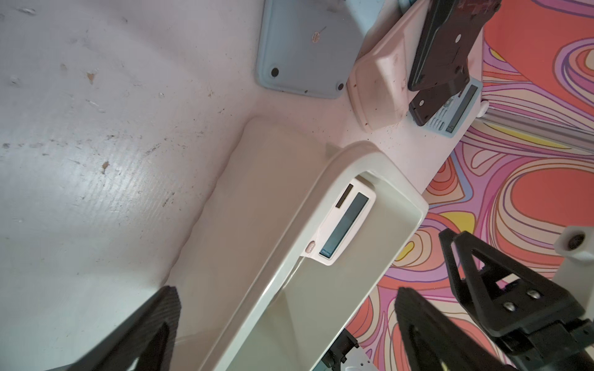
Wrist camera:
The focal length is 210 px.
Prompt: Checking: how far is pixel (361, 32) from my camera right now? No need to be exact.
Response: 22 cm

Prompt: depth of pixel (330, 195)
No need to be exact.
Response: 11 cm

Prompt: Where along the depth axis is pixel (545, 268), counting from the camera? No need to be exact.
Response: 55 cm

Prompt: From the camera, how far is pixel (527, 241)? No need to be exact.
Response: 58 cm

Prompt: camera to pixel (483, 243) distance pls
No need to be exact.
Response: 21 cm

